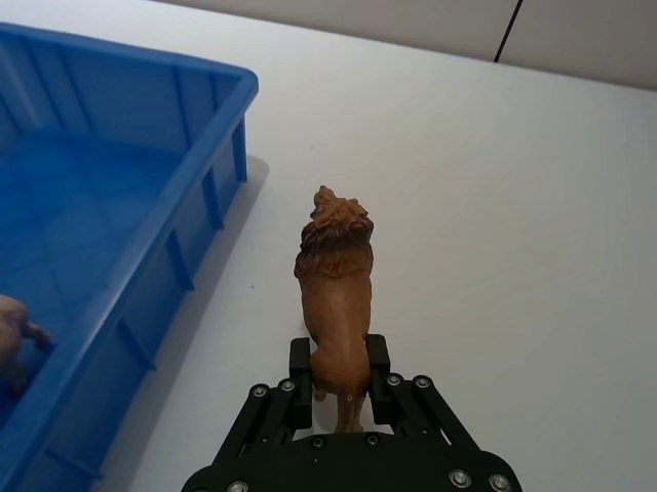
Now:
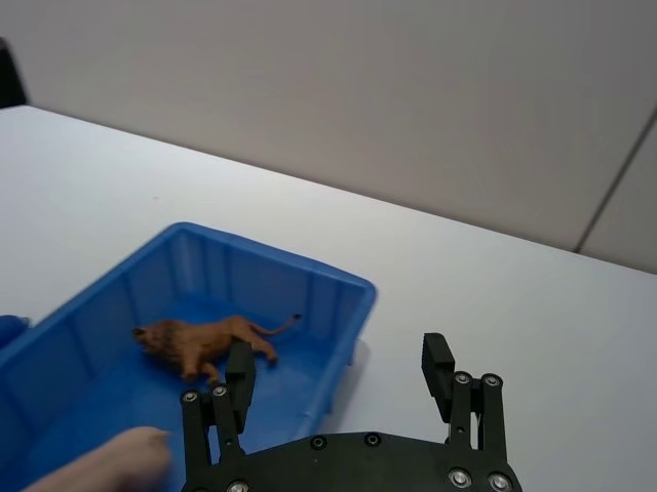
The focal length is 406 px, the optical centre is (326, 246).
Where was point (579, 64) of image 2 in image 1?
out of view
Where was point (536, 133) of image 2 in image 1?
out of view
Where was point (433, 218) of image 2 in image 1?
[340, 38]
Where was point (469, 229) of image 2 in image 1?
[380, 45]
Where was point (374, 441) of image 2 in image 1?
on the gripper
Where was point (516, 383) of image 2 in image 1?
[429, 183]
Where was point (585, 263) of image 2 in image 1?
[502, 71]
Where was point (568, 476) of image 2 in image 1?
[478, 255]
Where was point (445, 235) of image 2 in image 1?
[353, 53]
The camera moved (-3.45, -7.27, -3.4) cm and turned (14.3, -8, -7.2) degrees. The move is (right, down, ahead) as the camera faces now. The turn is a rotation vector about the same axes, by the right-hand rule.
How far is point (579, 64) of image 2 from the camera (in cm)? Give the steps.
In image 1: out of view, so can't triangulate
Depth by eye ≈ 39.2 cm
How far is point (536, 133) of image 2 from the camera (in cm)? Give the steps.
In image 1: out of view, so can't triangulate
Depth by eye ≈ 44.0 cm
